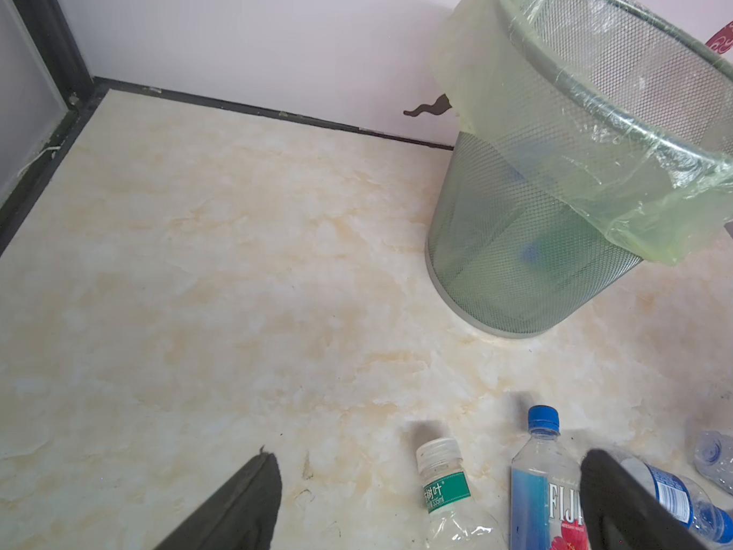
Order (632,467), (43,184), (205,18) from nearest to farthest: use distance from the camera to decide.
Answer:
(632,467) < (43,184) < (205,18)

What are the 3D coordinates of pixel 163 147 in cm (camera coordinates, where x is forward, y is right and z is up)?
(50.6, -25.0, 15.2)

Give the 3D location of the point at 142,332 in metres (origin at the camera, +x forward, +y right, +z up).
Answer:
(0.378, -0.203, -0.049)

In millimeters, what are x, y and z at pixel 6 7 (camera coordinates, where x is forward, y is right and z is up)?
(472, -393, 279)

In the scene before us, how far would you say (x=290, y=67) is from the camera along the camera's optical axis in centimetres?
55.7

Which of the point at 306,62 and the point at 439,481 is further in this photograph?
the point at 306,62

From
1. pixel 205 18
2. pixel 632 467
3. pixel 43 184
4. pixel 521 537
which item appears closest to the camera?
pixel 521 537

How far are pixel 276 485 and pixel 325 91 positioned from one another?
58.1cm

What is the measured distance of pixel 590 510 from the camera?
0.271 feet

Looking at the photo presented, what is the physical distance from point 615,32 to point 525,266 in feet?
0.855

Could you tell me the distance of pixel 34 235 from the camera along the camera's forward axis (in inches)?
16.39

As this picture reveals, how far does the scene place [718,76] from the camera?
0.293m

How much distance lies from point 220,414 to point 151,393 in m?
0.059

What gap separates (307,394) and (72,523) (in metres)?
0.174

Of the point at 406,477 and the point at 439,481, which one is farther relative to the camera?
the point at 406,477

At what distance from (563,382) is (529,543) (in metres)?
0.180

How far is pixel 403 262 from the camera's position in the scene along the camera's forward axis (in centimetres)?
46.6

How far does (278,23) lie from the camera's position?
51.3 centimetres

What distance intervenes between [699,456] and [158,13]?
2.740 ft

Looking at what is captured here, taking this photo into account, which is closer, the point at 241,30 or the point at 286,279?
the point at 286,279

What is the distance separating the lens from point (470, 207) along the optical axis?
0.343 m

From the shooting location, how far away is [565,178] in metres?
0.231

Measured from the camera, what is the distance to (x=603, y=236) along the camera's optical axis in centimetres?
25.5
